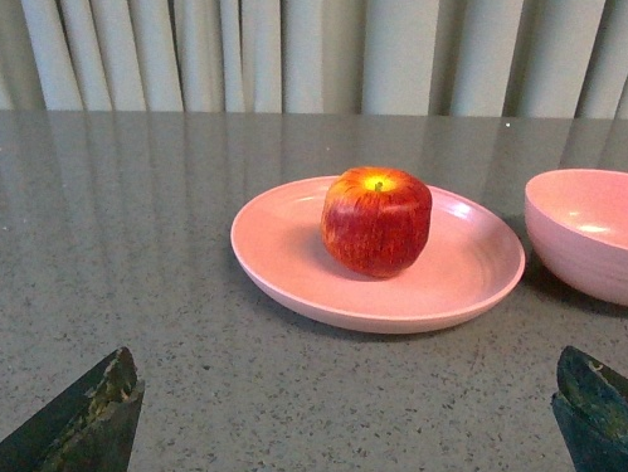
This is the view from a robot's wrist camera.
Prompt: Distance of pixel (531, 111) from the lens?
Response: I'd estimate 0.742 m.

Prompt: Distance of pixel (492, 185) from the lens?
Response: I'd estimate 0.511 m.

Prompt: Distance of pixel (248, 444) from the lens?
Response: I'd estimate 0.220 m.

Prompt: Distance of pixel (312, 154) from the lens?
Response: I'd estimate 0.575 m.

